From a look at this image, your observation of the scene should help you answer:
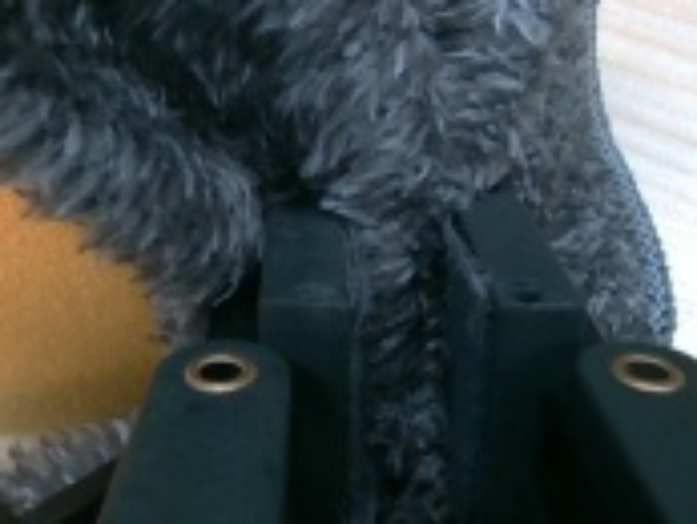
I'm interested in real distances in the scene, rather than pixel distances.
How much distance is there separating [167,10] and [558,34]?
0.056 m

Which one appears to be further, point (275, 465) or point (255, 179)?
point (255, 179)

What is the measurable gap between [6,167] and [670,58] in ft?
0.561

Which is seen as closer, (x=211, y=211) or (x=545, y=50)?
(x=211, y=211)

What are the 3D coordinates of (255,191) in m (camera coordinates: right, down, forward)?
(-0.010, -0.007, 0.091)

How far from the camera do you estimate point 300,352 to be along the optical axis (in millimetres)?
77

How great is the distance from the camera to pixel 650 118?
0.197m

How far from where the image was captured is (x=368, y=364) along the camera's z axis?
0.299 ft

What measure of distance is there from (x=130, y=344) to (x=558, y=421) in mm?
46

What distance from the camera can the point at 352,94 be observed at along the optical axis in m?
0.087

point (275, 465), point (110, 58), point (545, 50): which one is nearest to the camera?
point (275, 465)

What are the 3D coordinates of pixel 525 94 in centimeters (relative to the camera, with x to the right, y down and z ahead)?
(2.1, -2.0, 10.4)

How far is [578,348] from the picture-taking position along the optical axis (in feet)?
0.257

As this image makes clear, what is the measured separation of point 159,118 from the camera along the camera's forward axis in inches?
3.35

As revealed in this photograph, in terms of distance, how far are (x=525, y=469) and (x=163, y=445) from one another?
0.035 meters

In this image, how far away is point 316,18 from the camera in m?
0.084

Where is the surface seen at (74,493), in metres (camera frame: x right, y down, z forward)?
(-0.022, 0.018, 0.071)

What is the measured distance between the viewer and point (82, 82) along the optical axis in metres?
0.079

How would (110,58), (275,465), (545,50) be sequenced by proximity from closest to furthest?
(275,465)
(110,58)
(545,50)

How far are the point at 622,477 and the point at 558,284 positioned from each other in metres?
0.021

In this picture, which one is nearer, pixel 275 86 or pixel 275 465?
pixel 275 465

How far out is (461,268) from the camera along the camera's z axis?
8.6cm

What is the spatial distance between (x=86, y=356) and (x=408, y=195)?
0.128 feet
